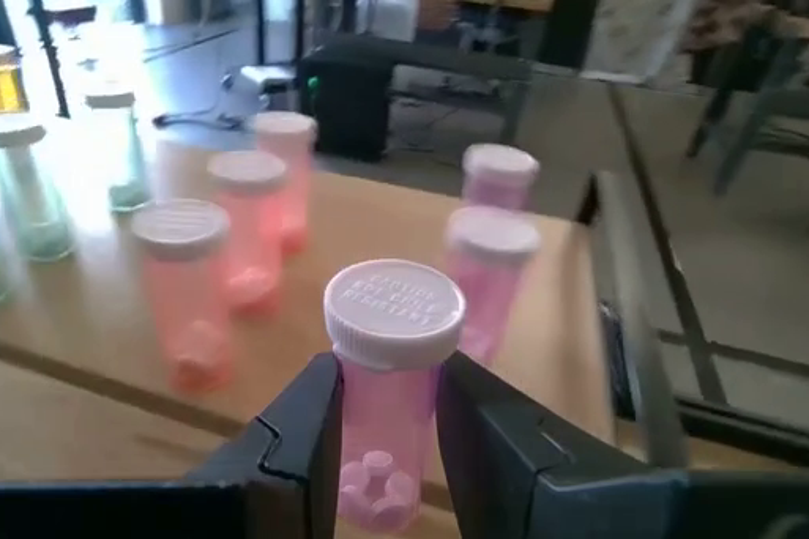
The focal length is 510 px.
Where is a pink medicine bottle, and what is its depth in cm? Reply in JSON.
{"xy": [390, 393], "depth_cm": 9.4}
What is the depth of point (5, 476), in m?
0.305
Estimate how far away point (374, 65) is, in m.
2.543
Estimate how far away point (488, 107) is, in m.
3.099
